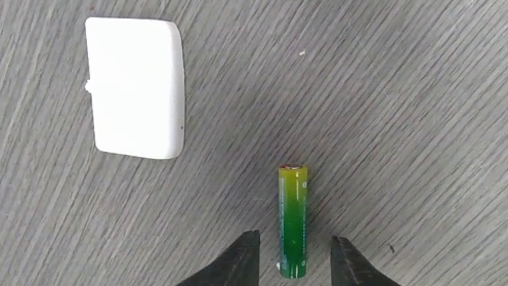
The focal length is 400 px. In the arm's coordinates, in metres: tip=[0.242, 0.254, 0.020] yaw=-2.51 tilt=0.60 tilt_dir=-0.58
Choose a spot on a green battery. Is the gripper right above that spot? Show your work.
Green battery: at (294, 175)
Going straight down, the gripper lands at: (294, 246)
Offset right in the image ~ 0.001 m
Offset up in the image ~ 0.028 m
Image right, in the arm's axes = (cos(yaw), sin(yaw)) = (cos(-2.51), sin(-2.51)) = (-0.807, -0.590)
Image up, in the arm's axes = (-sin(yaw), cos(yaw)) = (0.590, -0.807)
Move = offset right * image right + offset up * image up = 0.001 * (-0.807, -0.590) + 0.028 * (0.590, -0.807) = (0.016, -0.023) m
New position = tip + move = (0.242, 0.254) + (0.016, -0.023) = (0.258, 0.231) m
Length of the move = sqrt(0.016**2 + (-0.023)**2) = 0.028 m
Lined up (within 0.02 m)? 0.028 >= 0.02, so no
